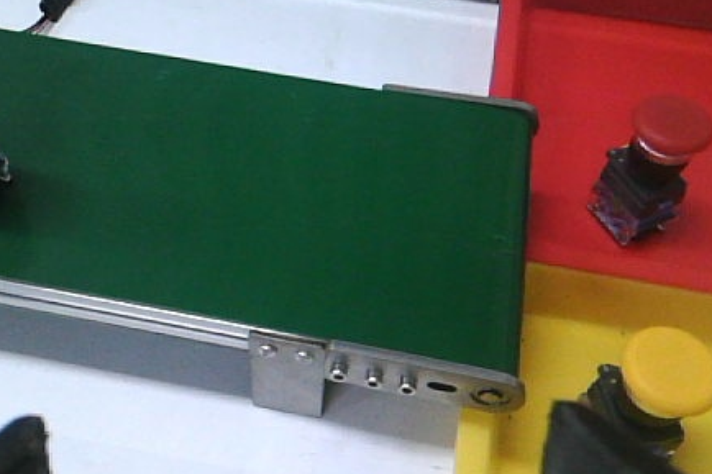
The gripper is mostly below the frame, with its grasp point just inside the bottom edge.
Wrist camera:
The yellow button located at (671, 374), left or right of the fingertips, and how much?
right: 14.1 centimetres
how much further forward from the fingertips to the yellow button located at (671, 374)
17.9 centimetres
